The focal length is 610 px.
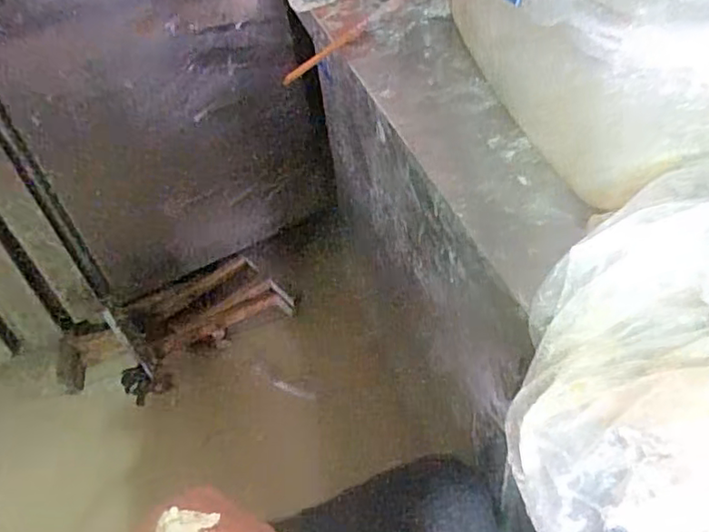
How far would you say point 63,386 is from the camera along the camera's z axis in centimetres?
133.4

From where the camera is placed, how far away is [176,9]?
3.213 ft

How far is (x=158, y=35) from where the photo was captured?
1010mm

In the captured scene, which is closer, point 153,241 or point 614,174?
point 614,174

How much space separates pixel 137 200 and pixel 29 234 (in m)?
0.19

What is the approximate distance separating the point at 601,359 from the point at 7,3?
3.148ft

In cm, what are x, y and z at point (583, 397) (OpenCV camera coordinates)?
(11.4, 6.4, 29.8)

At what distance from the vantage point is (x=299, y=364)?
1.33 metres

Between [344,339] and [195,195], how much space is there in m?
0.43

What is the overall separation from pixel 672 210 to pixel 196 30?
0.90 m

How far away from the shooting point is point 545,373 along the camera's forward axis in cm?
32.3

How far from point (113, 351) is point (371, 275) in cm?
56.3

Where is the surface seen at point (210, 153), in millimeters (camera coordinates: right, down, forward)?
(-278, -223, 1208)

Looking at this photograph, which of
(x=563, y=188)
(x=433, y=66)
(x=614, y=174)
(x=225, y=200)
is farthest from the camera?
(x=225, y=200)

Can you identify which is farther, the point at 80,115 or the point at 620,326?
the point at 80,115

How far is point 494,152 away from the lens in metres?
0.48

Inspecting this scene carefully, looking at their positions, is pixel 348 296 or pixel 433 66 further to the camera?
pixel 348 296

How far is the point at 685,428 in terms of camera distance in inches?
10.20

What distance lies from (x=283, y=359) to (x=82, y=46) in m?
0.71

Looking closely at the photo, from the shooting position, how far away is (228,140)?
1.20 m

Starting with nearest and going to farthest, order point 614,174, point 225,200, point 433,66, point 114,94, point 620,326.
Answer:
point 620,326
point 614,174
point 433,66
point 114,94
point 225,200

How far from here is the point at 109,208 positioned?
47.78 inches

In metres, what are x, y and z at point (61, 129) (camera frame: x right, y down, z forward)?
(-0.499, -0.239, 1.077)
